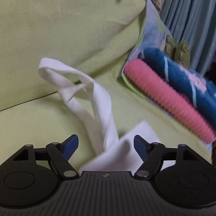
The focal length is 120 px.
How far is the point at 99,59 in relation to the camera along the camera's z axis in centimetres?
37.4

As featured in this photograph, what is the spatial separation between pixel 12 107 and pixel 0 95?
48 mm

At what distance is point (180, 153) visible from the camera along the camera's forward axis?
0.245ft

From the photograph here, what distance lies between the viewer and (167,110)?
0.441 metres

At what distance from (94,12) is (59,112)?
0.272 m

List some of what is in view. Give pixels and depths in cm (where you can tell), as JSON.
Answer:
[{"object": "curtain", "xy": [198, 25]}, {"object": "looped white handles", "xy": [77, 93]}, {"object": "sofa backrest", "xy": [48, 41], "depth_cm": 21.7}]

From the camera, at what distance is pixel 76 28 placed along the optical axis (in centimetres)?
24.6

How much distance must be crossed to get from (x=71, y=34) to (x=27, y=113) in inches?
8.31

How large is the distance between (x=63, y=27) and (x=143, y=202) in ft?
1.008

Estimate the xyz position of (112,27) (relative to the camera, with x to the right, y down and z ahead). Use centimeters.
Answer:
(1.6, -24.8, 32.2)

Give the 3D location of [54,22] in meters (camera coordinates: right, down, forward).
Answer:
(-0.113, -0.182, 0.197)

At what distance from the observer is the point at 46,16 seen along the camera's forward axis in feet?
0.577

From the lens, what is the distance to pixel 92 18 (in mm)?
257

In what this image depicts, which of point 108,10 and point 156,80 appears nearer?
point 108,10

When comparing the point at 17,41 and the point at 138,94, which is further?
the point at 138,94

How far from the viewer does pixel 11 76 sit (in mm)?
193

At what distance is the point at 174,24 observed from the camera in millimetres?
942
